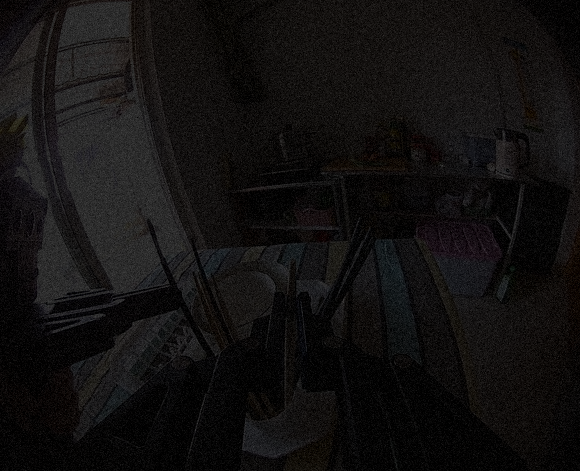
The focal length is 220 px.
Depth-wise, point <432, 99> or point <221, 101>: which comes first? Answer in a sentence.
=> Point <432, 99> is the nearer one.
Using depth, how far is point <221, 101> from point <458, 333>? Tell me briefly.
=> About 160.9 centimeters apart.
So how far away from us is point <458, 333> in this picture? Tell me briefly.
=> 23.0 centimeters from the camera.
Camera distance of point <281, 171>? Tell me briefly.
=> 117.3 centimeters, roughly.
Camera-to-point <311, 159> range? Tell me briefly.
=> About 119.2 centimeters.
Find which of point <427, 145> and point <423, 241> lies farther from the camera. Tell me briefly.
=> point <427, 145>
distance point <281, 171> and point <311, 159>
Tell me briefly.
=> About 18.9 centimeters apart.
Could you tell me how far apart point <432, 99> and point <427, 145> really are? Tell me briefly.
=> roughly 31.4 centimeters
